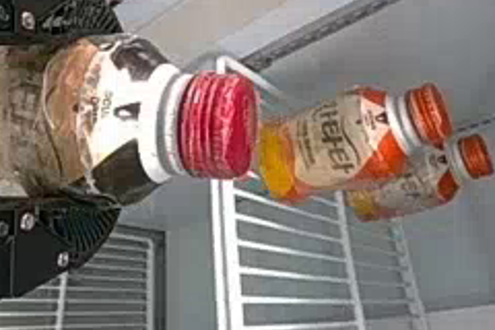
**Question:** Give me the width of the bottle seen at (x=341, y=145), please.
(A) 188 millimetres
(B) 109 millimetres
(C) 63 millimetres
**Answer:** (C) 63 millimetres

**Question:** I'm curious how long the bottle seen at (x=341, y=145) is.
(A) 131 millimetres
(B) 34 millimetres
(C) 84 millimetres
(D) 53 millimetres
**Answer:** (A) 131 millimetres

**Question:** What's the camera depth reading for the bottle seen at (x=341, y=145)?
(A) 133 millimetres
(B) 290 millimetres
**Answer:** (B) 290 millimetres

